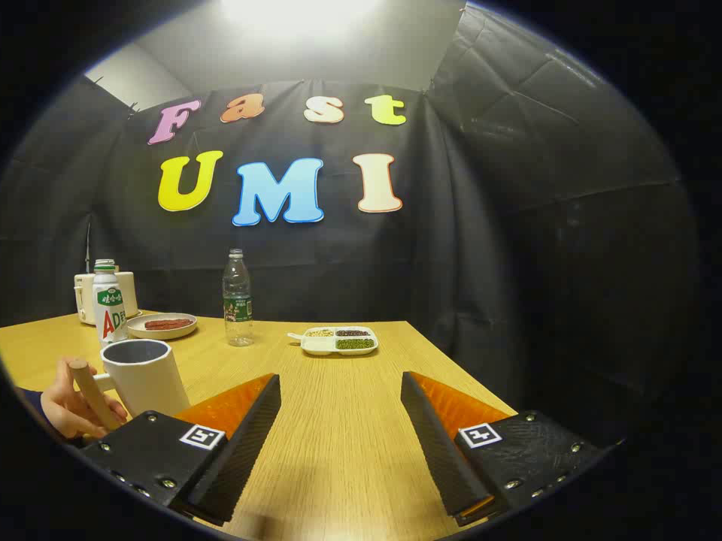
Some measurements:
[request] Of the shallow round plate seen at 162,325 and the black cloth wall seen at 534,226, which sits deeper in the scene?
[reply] the black cloth wall
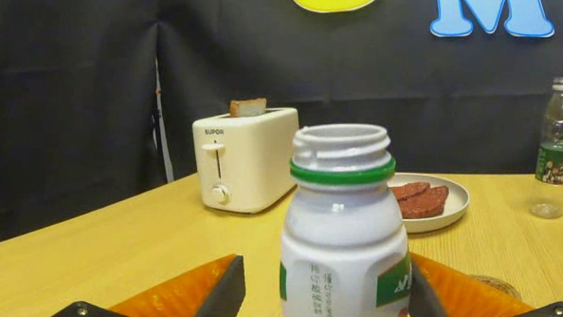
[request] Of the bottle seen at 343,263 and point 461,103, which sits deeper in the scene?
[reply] point 461,103
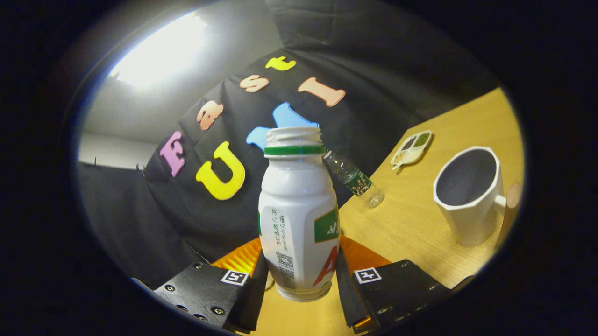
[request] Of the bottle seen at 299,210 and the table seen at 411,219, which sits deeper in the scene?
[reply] the table
